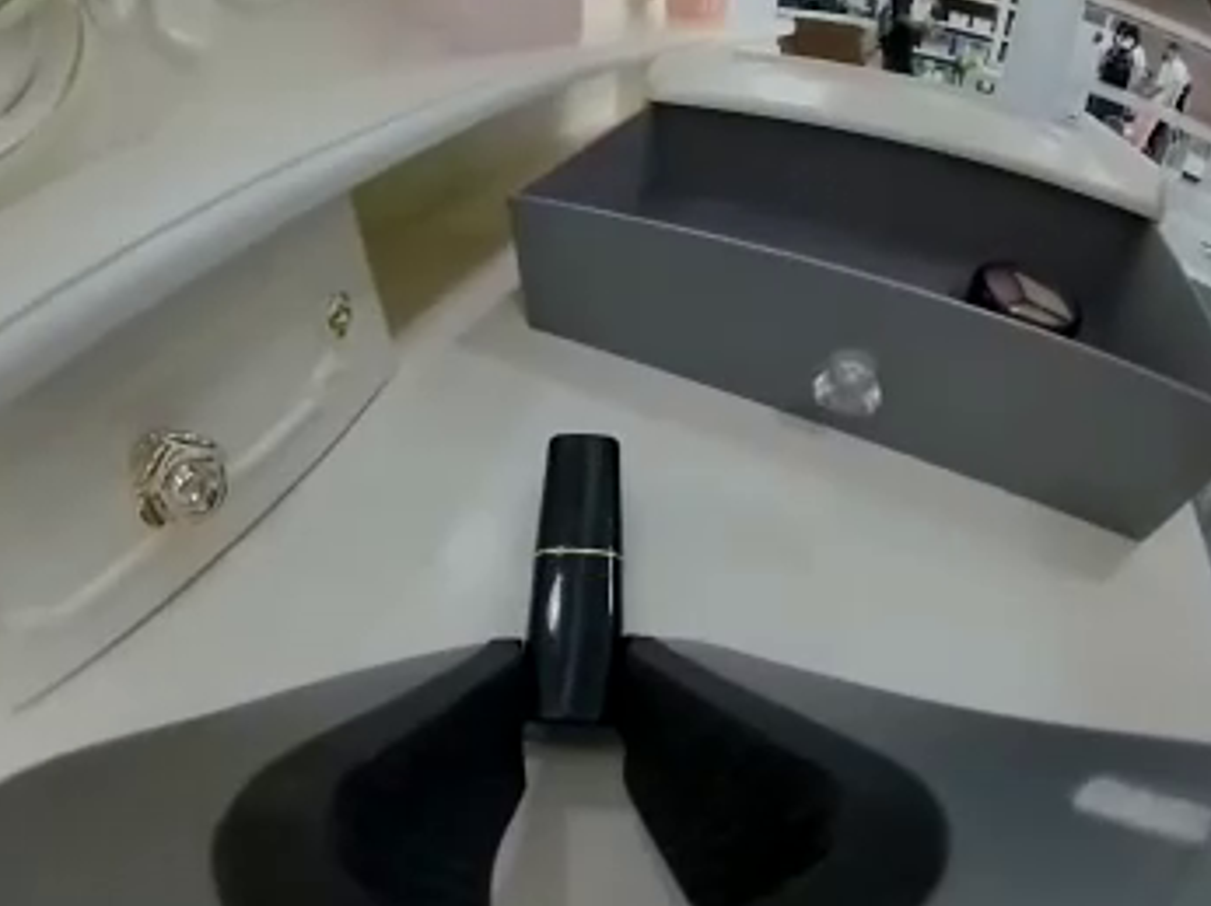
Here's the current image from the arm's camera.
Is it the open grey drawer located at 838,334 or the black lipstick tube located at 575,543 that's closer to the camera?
the black lipstick tube
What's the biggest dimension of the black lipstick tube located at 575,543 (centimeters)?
6.8 centimeters
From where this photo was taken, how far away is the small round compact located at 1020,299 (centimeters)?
17.4 centimeters
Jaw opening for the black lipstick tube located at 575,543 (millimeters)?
20 millimeters
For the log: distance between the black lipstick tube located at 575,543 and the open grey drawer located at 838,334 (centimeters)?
9.4 centimeters
